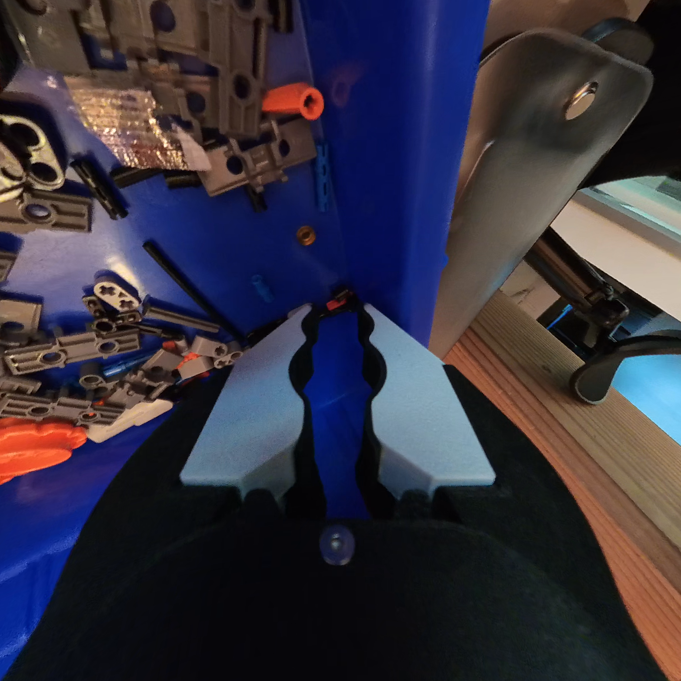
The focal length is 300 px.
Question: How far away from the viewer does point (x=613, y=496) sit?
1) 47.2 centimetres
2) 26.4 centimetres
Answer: 2

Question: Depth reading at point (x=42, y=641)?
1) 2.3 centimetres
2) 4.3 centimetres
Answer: 2

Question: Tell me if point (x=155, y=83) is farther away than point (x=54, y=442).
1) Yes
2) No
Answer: 2

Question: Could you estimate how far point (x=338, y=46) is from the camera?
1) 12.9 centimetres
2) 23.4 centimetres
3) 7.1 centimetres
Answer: 3

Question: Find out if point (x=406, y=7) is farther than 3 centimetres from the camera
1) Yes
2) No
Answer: 1

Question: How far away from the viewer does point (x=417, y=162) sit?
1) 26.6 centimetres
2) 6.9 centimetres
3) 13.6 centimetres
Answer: 2

